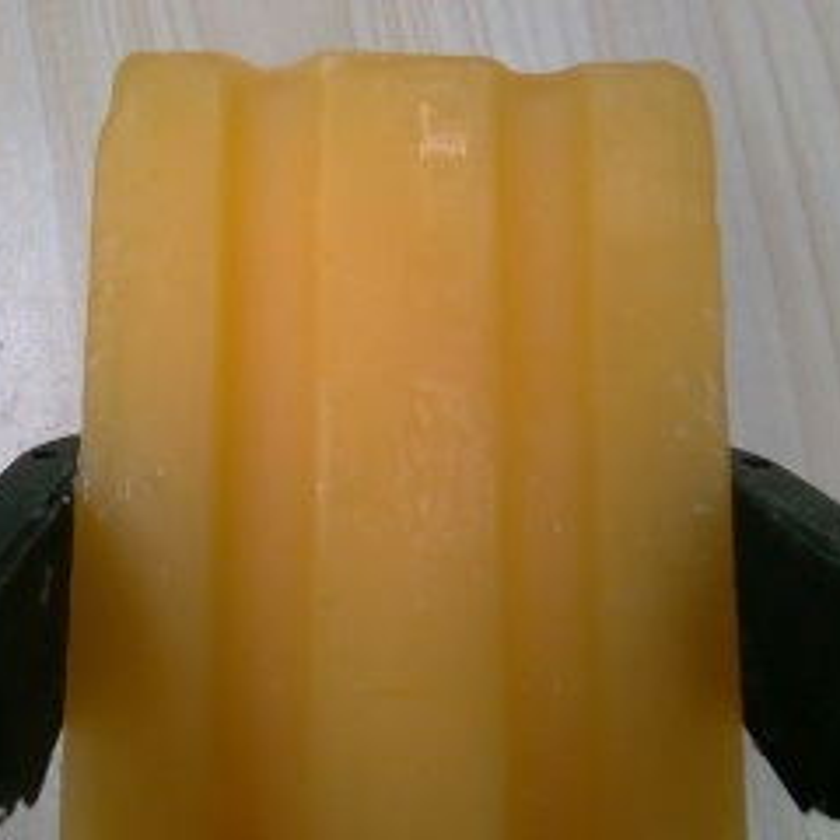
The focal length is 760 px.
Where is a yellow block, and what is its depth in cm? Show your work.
Position in the image: (393, 351)
Edge pixels: (82, 446), (729, 446)
Apparent size = 729 - 82 = 647 px
Real size ≈ 6.6 cm
Distance = focal length × real size / apparent size = 760 × 6.6 / 647 = 7.8 cm
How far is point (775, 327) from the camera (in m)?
0.171
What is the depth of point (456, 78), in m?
0.082
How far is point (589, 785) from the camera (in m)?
0.073
